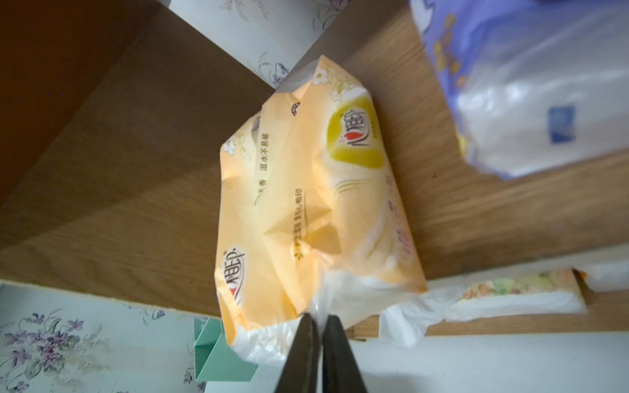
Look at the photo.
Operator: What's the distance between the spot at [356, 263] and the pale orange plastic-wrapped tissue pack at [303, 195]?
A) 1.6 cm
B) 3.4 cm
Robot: B
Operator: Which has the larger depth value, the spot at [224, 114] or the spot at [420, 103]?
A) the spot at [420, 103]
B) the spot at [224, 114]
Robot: B
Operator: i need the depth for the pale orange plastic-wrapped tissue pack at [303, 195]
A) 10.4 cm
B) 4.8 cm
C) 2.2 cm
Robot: A
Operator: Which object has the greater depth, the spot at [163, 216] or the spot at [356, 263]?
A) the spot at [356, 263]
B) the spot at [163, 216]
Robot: B
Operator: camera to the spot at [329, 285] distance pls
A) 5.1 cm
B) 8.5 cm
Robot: B
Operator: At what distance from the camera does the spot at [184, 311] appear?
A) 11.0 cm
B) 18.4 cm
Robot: B
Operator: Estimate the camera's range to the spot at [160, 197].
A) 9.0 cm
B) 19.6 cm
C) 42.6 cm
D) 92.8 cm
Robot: B
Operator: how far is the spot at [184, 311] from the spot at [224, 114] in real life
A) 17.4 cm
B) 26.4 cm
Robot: A
